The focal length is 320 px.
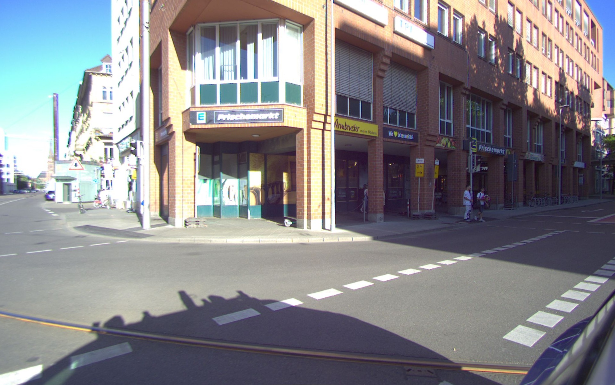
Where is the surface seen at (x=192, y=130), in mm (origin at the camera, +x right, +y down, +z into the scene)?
(-4295, -2158, 12259)

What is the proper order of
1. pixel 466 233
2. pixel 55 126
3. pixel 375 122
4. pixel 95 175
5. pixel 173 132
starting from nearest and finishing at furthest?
pixel 466 233 < pixel 173 132 < pixel 375 122 < pixel 95 175 < pixel 55 126

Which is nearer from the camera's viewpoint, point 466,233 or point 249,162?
point 466,233

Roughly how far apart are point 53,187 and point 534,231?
4164 centimetres

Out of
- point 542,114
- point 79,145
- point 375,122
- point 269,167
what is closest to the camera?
point 375,122

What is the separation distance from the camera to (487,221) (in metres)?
15.7

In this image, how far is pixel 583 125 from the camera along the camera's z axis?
1377 inches

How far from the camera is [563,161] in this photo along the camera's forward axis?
3155cm

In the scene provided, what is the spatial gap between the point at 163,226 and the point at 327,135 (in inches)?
281

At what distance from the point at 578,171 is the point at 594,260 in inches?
1538

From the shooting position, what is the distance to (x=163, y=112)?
12662 millimetres

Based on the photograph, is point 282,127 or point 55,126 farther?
point 55,126

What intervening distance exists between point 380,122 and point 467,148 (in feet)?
25.5

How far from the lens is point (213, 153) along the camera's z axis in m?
15.5

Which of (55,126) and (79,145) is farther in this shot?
(79,145)

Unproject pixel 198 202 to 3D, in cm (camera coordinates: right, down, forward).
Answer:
(-501, 63, 1521)

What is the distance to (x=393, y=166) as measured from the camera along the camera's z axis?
2959cm

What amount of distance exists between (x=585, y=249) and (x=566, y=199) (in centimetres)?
2737

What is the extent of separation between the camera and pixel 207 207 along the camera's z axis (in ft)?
50.6

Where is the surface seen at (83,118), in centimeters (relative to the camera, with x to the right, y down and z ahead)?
(-3499, -1077, 5063)

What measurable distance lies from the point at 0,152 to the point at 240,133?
132ft

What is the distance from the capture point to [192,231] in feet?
36.3

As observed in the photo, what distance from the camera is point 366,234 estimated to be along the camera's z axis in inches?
422
